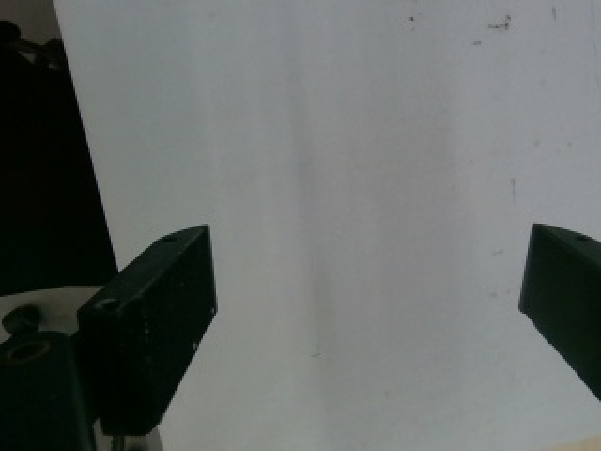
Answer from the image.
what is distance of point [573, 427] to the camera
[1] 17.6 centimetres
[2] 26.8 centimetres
2
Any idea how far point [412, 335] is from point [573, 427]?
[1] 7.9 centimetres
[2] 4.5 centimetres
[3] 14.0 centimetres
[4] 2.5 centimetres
3
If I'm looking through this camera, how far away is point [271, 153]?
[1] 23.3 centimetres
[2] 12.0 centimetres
1
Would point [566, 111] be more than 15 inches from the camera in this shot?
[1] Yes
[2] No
2
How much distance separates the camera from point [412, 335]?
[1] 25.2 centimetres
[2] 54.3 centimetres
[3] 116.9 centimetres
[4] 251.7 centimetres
1
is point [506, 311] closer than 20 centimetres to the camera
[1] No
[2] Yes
1
